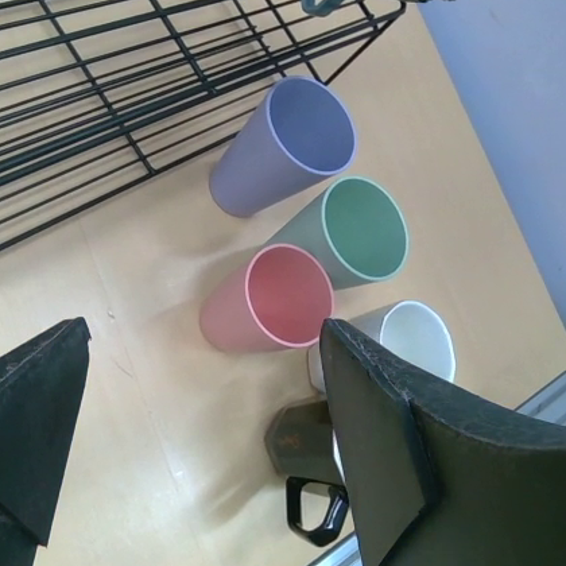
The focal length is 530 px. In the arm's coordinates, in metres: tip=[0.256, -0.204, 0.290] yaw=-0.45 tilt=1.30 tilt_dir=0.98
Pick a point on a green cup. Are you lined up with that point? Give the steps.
Green cup: at (351, 228)
Where the gripper would land, going straight down: (41, 418)
Error right in the picture: about 0.228 m
Error up in the picture: about 0.162 m
Picture right, in the arm's axes = (cos(yaw), sin(yaw)) = (cos(-0.45), sin(-0.45)) = (0.900, -0.435)
Picture up, in the arm's axes = (-sin(yaw), cos(yaw)) = (0.435, 0.900)
Move = error right * picture right + error up * picture up = 0.228 * (0.900, -0.435) + 0.162 * (0.435, 0.900) = (0.276, 0.047) m
New position = tip + move = (0.256, -0.204) + (0.276, 0.047) = (0.532, -0.157) m
Length of the move = sqrt(0.276^2 + 0.047^2) = 0.280 m
Lined up (within 0.02 m)? 0.280 >= 0.02, so no
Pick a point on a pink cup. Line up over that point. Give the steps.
Pink cup: at (272, 303)
Where the gripper would land, going straight down: (41, 418)
Error right in the picture: about 0.170 m
Error up in the picture: about 0.098 m
Picture right, in the arm's axes = (cos(yaw), sin(yaw)) = (cos(-0.45), sin(-0.45)) = (0.900, -0.435)
Picture up, in the arm's axes = (-sin(yaw), cos(yaw)) = (0.435, 0.900)
Move = error right * picture right + error up * picture up = 0.170 * (0.900, -0.435) + 0.098 * (0.435, 0.900) = (0.196, 0.014) m
New position = tip + move = (0.256, -0.204) + (0.196, 0.014) = (0.452, -0.190) m
Length of the move = sqrt(0.196^2 + 0.014^2) = 0.196 m
Lined up to begin with (within 0.02 m)? 0.196 >= 0.02, so no
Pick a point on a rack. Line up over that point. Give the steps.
Rack: at (15, 86)
Where the gripper would land, going straight down: (41, 418)
Error right in the picture: about -0.055 m
Error up in the picture: about 0.264 m
Picture right, in the arm's axes = (cos(yaw), sin(yaw)) = (cos(-0.45), sin(-0.45)) = (0.900, -0.435)
Picture up, in the arm's axes = (-sin(yaw), cos(yaw)) = (0.435, 0.900)
Move = error right * picture right + error up * picture up = -0.055 * (0.900, -0.435) + 0.264 * (0.435, 0.900) = (0.065, 0.262) m
New position = tip + move = (0.256, -0.204) + (0.065, 0.262) = (0.321, 0.058) m
Length of the move = sqrt(0.065^2 + 0.262^2) = 0.270 m
Lined up to begin with (within 0.02 m)? 0.270 >= 0.02, so no
